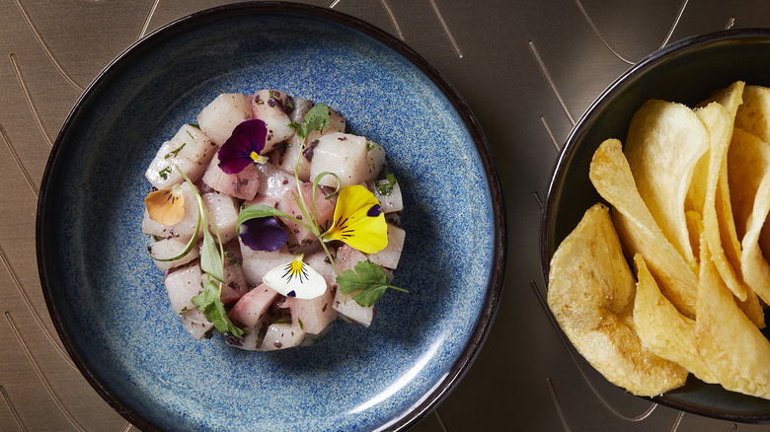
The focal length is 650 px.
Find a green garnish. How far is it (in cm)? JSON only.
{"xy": [365, 283], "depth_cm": 29.5}
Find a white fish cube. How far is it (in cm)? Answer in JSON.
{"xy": [272, 115], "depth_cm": 30.6}
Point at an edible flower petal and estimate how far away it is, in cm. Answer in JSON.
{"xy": [358, 221], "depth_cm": 29.8}
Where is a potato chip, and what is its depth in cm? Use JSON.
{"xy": [710, 188], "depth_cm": 26.2}
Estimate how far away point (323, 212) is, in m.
0.300
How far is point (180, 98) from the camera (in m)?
0.338
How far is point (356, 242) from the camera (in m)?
0.296
